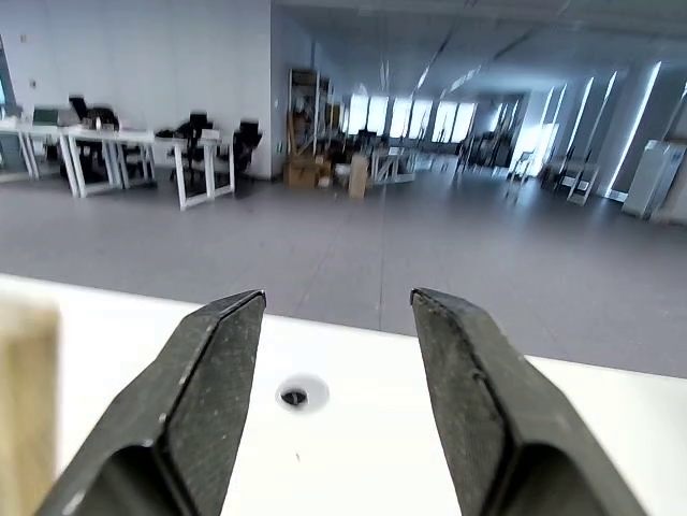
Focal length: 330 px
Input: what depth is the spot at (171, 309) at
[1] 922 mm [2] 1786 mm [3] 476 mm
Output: 3
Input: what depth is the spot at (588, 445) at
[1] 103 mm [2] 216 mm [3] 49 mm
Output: 3
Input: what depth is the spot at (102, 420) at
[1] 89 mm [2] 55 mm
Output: 2
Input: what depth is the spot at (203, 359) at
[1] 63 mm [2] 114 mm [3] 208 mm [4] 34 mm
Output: 1
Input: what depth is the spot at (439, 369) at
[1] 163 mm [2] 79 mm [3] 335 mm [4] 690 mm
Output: 2
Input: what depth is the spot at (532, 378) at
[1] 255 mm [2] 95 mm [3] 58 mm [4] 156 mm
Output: 3
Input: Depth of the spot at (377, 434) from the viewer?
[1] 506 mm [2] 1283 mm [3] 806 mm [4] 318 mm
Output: 4
